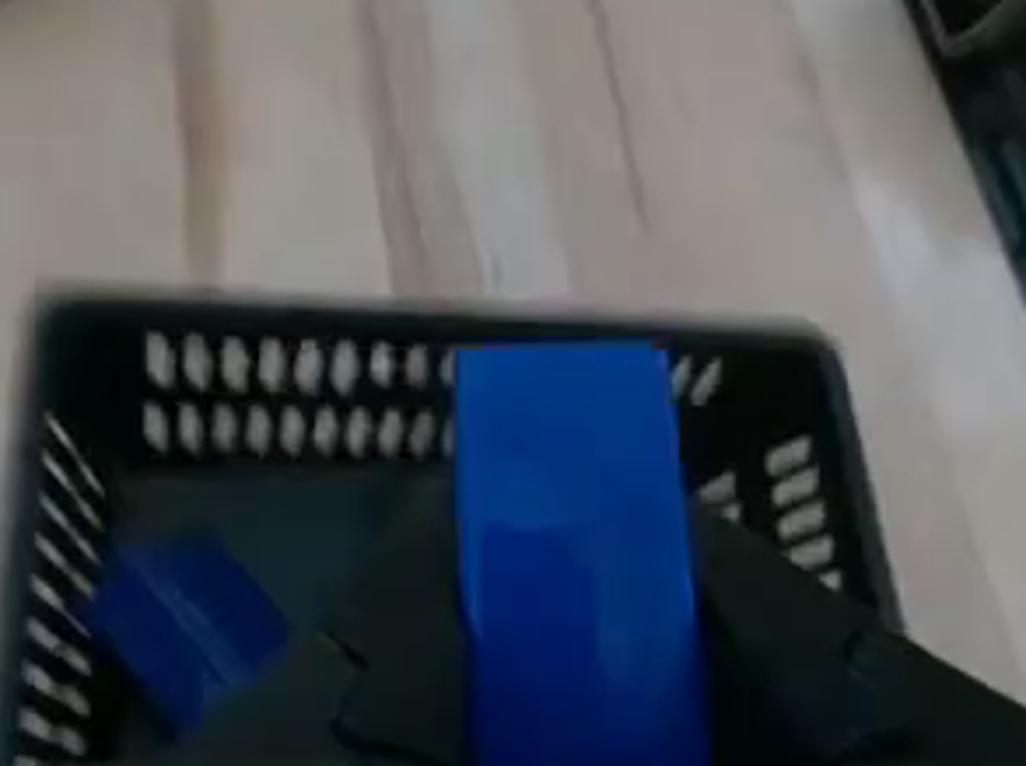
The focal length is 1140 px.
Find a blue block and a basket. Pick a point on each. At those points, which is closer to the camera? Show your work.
Blue block: pixel (586, 687), depth ≈ 7.4 cm
Basket: pixel (183, 389), depth ≈ 21.5 cm
Comparison: 7.4 < 21.5
Answer: blue block
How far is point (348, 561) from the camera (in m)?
0.237
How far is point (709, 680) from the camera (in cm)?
7.5
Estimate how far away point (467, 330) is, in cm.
21.2
